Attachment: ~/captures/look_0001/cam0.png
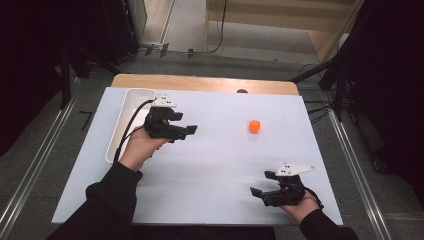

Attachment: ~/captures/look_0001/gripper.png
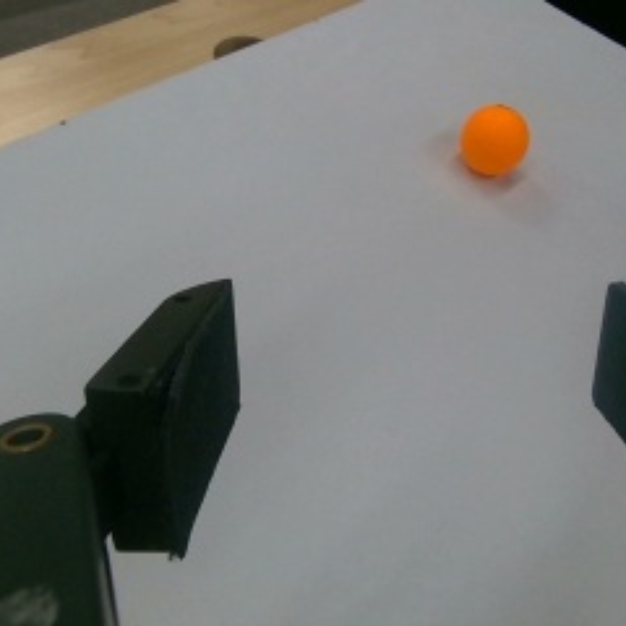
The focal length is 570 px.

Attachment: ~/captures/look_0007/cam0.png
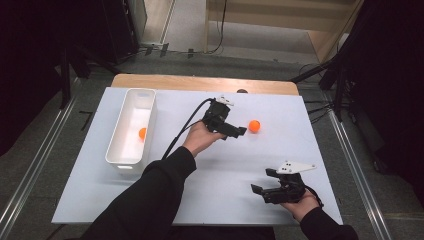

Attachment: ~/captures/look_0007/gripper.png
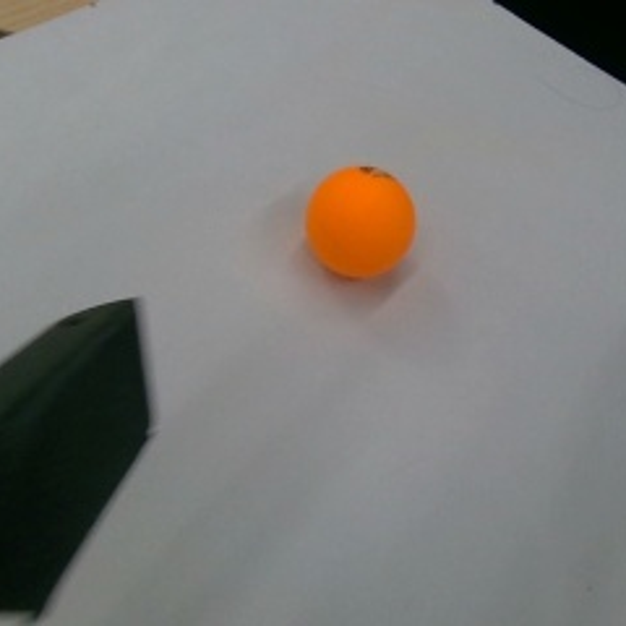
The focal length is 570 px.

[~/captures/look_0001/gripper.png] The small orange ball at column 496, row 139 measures 36 millimeters across.
